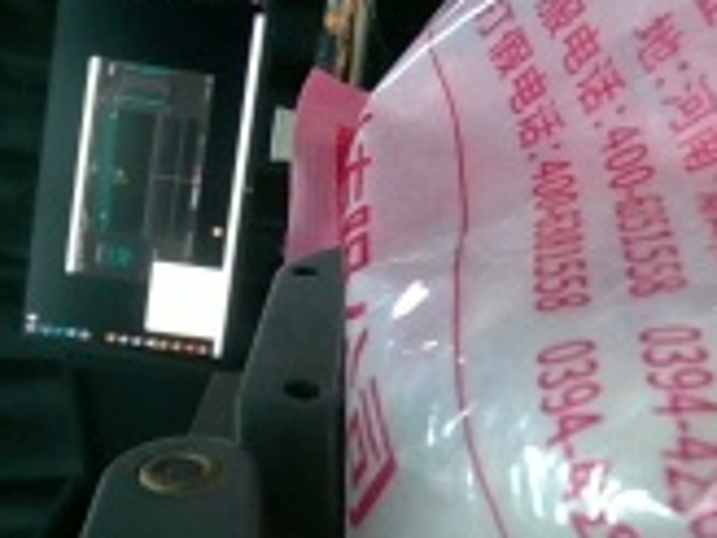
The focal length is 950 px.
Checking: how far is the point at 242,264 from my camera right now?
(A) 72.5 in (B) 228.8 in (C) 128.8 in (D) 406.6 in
A
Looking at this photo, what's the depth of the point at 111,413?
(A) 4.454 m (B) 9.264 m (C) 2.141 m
C
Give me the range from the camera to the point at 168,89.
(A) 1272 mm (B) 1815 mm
B
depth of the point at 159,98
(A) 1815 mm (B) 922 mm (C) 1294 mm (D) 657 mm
A
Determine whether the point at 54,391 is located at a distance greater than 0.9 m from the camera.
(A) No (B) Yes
B
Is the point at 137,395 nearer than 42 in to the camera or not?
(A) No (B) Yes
A
